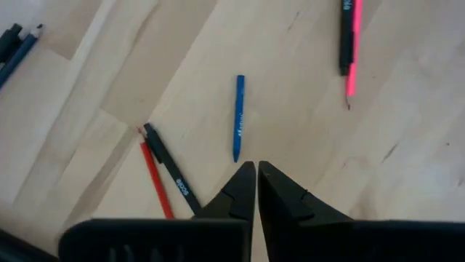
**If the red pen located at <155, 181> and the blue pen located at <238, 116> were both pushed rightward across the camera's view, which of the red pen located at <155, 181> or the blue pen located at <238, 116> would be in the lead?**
the blue pen

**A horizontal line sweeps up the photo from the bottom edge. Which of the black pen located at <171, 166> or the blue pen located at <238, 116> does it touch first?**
the black pen

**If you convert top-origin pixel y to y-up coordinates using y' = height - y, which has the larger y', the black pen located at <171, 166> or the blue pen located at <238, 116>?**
the blue pen

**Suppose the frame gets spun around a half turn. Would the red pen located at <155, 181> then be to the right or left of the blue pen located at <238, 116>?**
right

